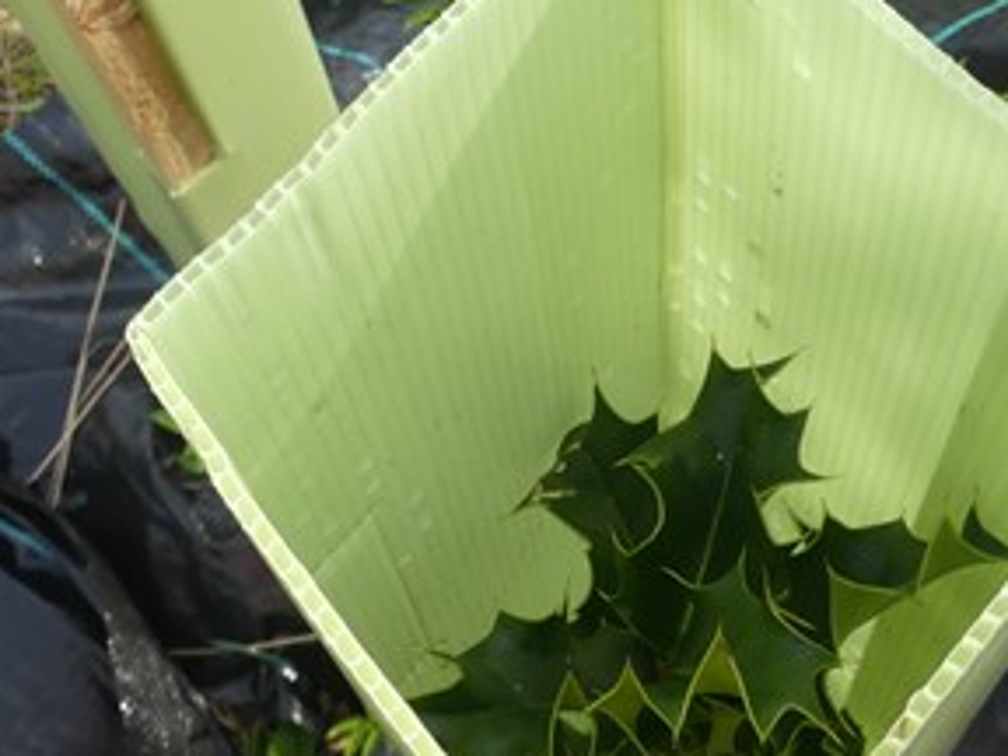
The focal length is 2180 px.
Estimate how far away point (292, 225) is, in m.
0.57
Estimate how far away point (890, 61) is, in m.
0.60
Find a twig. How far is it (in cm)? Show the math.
Position in the image: (82, 372)
Edge pixels: (50, 502), (124, 201)
Size in pixels = √((124 − 50)² + (502 − 201)²) = 310 px
True size ≈ 12.3 cm
Depth = focal length × true size ÷ size in pixels = 2180 × 12.3 ÷ 310 = 86.5 cm
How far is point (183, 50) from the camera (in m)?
0.70
